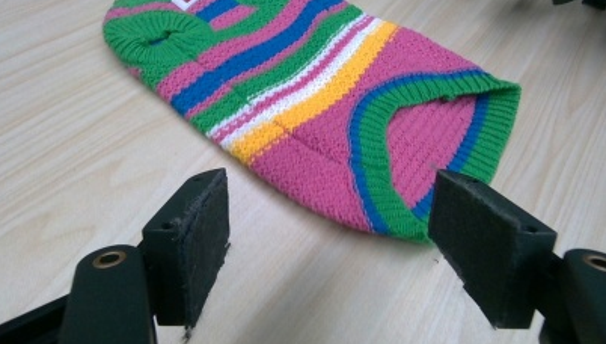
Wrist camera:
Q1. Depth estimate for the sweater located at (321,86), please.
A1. Approx. 20.8 centimetres.

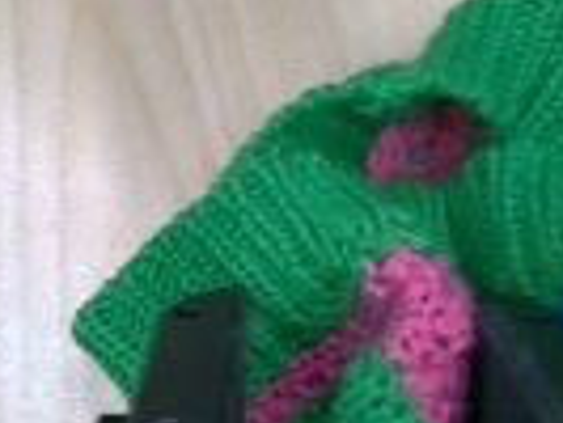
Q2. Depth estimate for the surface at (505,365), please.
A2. Approx. 7.8 centimetres.

